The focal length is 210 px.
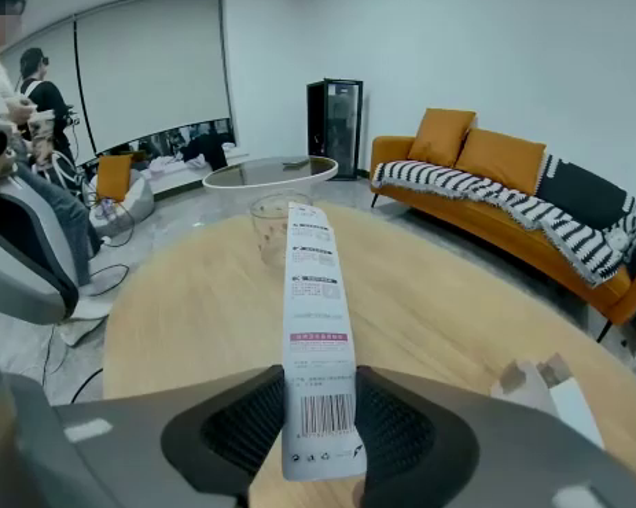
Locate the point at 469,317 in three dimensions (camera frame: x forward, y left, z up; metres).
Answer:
(0.211, -0.183, -0.075)

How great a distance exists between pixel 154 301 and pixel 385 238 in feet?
1.264

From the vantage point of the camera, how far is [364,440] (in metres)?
0.081

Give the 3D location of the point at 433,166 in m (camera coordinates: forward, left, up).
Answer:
(1.221, -0.752, 0.584)

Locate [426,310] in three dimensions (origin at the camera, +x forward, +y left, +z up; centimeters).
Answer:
(22.5, -12.9, -6.7)

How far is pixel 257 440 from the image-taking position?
2.65 inches

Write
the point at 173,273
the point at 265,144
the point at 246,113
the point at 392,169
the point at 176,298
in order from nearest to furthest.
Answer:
the point at 176,298
the point at 173,273
the point at 392,169
the point at 246,113
the point at 265,144

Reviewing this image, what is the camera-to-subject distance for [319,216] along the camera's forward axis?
6.73 inches

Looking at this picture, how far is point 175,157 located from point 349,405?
304.5 cm

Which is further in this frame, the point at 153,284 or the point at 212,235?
the point at 212,235

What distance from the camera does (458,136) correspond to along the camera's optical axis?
119.4cm

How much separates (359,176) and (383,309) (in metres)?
2.423

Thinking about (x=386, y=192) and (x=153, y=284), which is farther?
(x=386, y=192)

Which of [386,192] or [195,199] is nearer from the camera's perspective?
[386,192]

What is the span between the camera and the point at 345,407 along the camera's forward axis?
92 mm

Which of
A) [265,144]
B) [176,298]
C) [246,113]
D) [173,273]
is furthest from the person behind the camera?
[265,144]

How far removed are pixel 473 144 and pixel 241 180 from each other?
1.444m

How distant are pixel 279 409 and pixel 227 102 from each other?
3.270 metres

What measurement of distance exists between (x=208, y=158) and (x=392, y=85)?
2224 mm

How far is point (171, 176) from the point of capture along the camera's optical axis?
2.217 m

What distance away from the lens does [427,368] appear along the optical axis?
0.550 feet

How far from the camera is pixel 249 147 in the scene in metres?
2.614

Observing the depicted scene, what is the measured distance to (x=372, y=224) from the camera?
0.408m
